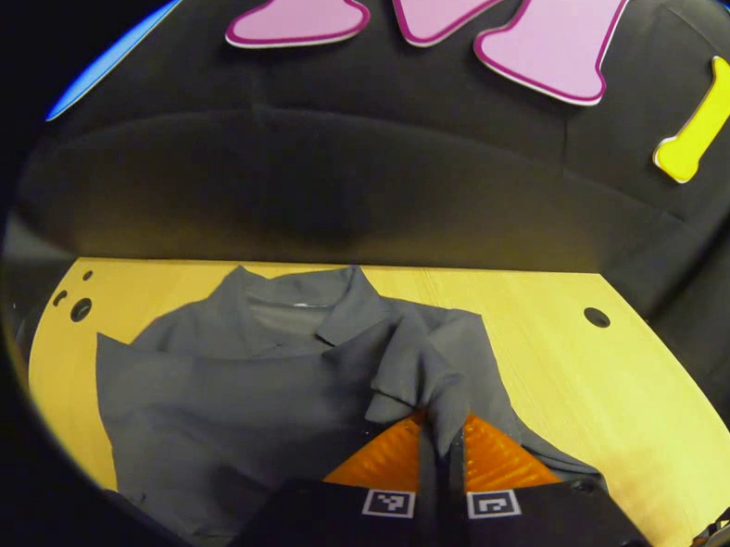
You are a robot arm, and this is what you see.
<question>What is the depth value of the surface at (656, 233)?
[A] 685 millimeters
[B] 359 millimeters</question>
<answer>B</answer>
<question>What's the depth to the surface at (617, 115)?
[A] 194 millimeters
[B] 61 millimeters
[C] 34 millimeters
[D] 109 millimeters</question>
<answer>A</answer>
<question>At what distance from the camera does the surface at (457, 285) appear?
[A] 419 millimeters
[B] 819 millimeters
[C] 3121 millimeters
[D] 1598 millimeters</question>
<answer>A</answer>
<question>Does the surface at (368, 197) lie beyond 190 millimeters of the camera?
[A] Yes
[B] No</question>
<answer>A</answer>
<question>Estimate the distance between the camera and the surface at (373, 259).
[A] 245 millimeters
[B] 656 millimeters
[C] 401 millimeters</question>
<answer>C</answer>
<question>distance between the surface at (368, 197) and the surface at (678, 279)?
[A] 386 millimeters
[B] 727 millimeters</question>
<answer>B</answer>
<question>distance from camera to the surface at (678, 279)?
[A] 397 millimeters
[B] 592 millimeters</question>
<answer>A</answer>
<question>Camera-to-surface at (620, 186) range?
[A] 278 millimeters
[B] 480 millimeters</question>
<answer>A</answer>
